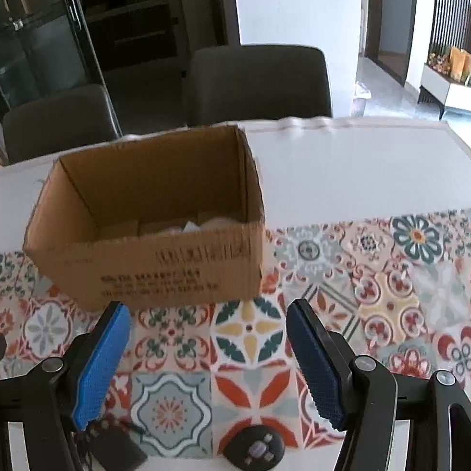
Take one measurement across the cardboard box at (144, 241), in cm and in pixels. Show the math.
True size: about 19.8 cm
Opposite edges: (134, 140), (151, 306)
Apparent size = sqrt((151 - 134)^2 + (306 - 140)^2) = 167 px
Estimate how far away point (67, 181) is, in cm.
36.1
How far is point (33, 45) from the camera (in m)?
1.177
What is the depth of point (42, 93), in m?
1.423
